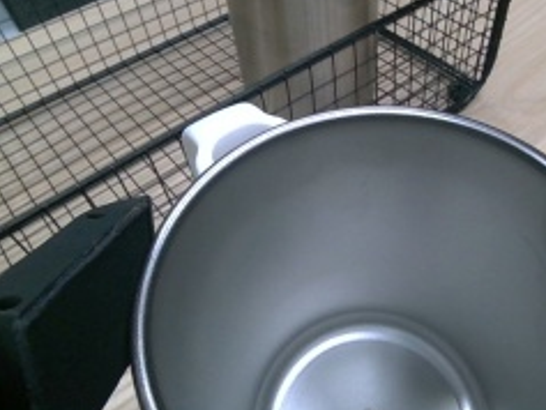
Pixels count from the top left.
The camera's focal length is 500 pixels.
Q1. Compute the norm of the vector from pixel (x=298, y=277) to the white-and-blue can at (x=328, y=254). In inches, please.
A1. no white-and-blue can in this image

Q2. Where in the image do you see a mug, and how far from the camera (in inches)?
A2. (x=392, y=300), 4.7 inches

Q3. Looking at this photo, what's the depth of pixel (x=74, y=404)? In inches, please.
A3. 2.9 inches

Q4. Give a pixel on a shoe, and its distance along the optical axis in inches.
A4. no shoe in this image

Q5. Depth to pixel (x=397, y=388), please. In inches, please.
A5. 4.4 inches

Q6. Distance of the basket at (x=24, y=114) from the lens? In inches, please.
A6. 14.8 inches

